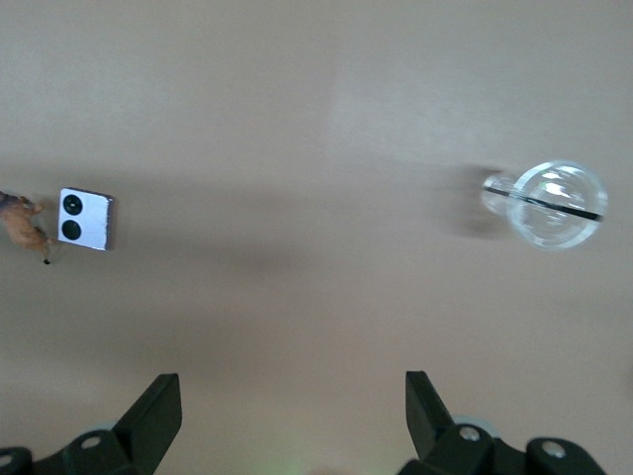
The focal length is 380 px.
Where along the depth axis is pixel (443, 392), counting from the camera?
62.2 cm from the camera.
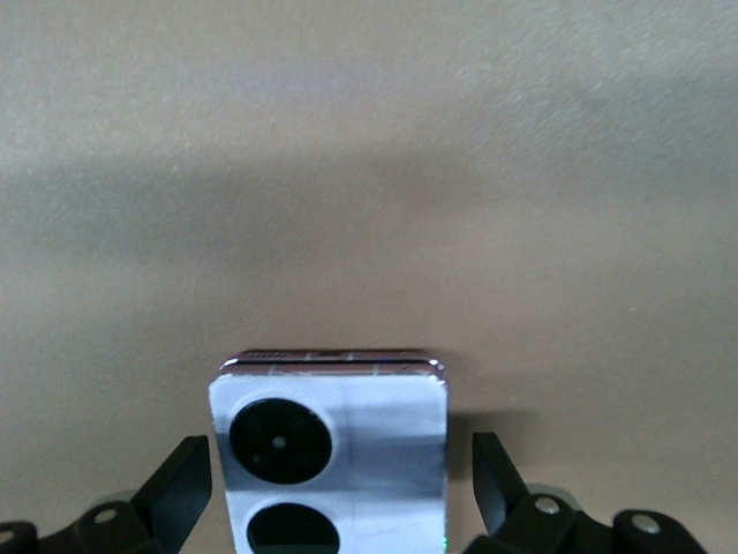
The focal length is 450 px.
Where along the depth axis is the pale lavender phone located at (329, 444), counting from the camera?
13.5 cm from the camera.
